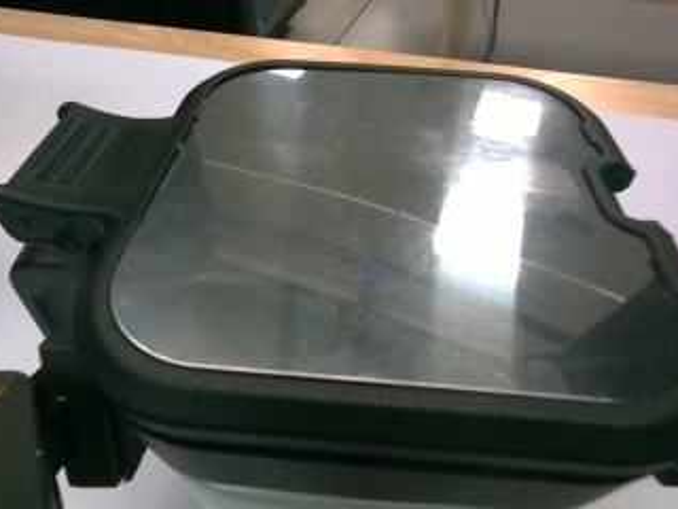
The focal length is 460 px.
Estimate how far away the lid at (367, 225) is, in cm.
8.3
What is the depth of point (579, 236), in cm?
8.3
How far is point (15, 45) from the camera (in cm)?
36.6
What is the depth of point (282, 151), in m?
0.097
